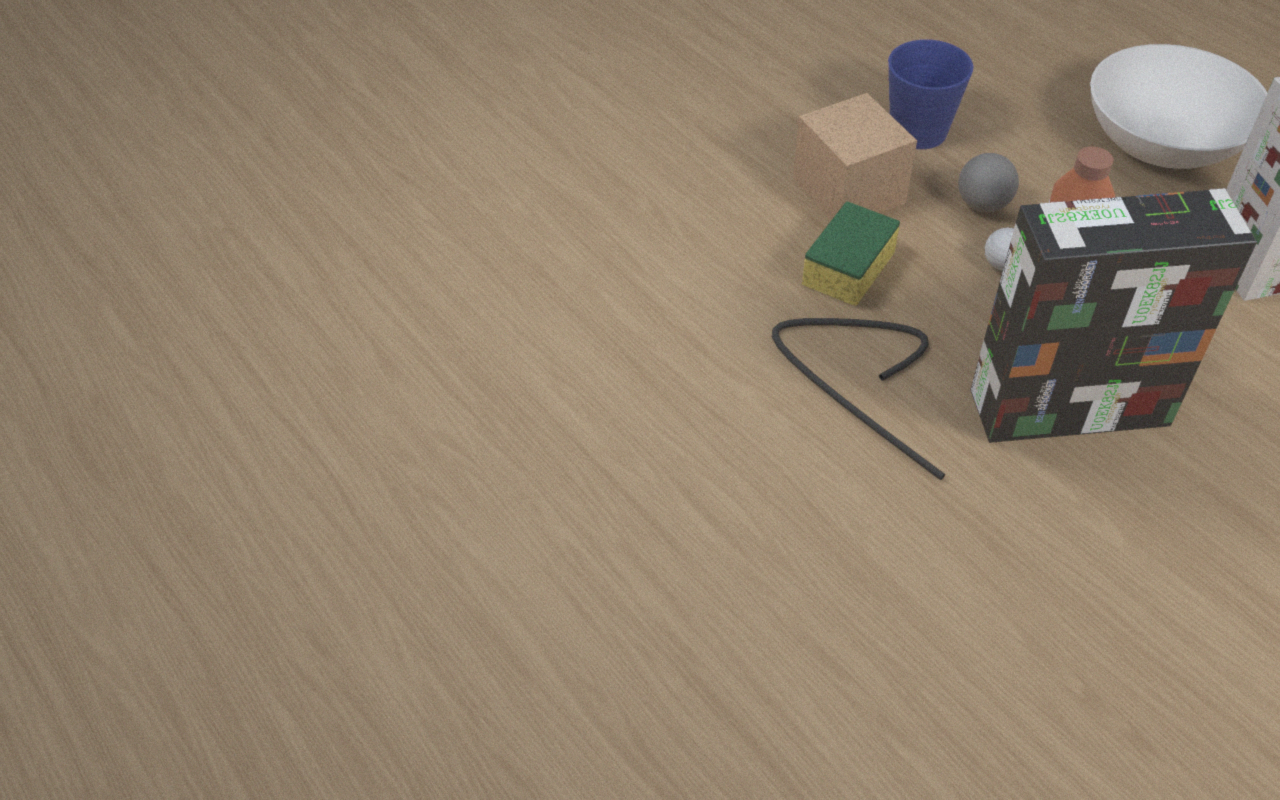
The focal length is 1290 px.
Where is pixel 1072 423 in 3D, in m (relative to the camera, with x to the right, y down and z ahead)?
(0.358, 0.019, 1.068)

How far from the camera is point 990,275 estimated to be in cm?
120.6

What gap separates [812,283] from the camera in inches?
46.89

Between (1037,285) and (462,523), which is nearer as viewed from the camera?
(1037,285)

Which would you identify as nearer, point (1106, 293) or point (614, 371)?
point (1106, 293)

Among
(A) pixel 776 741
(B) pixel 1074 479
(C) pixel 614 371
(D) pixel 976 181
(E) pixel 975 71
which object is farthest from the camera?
(E) pixel 975 71

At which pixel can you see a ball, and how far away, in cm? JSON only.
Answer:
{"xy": [988, 182], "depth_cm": 122.2}

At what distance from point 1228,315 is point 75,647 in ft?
3.32

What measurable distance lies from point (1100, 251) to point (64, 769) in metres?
0.82

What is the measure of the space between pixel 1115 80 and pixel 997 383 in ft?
1.59

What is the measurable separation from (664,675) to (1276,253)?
66.4 cm

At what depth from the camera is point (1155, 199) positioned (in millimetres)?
956

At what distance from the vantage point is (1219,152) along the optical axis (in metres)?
1.24

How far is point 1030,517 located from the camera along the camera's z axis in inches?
40.48

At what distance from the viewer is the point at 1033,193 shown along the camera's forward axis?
128.0cm

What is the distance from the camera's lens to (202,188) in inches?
51.45

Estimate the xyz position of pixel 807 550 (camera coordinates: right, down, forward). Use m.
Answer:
(0.131, 0.118, 1.012)

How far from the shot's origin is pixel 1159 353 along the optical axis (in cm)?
101.0
